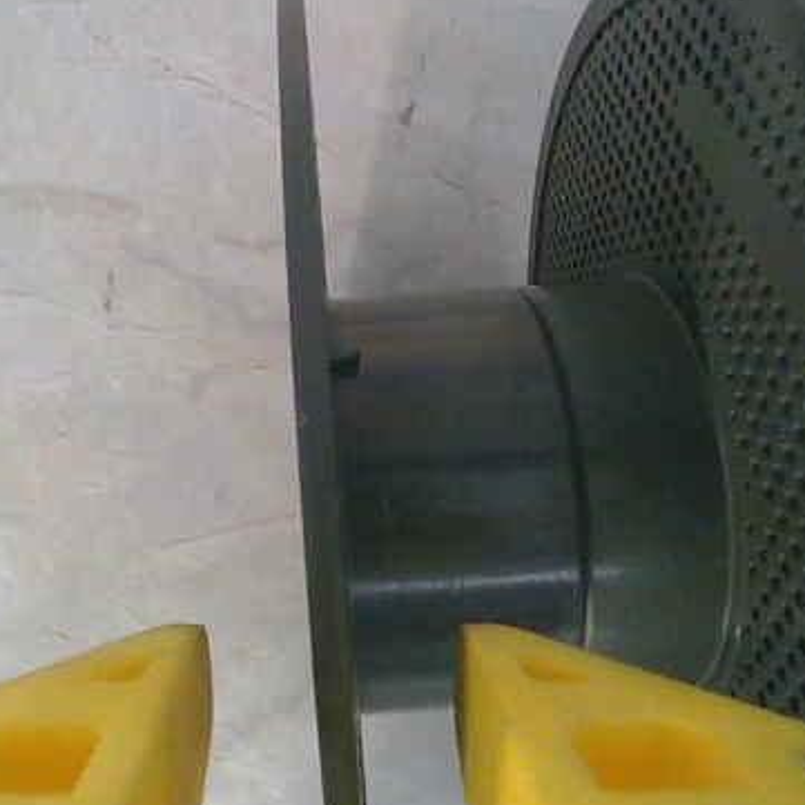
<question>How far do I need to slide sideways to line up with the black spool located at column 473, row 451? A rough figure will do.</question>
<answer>right by 2 cm</answer>
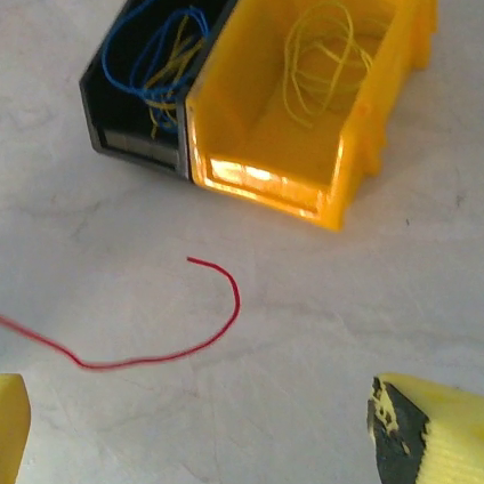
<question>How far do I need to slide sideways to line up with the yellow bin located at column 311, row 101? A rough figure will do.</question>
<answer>right by 9 cm</answer>
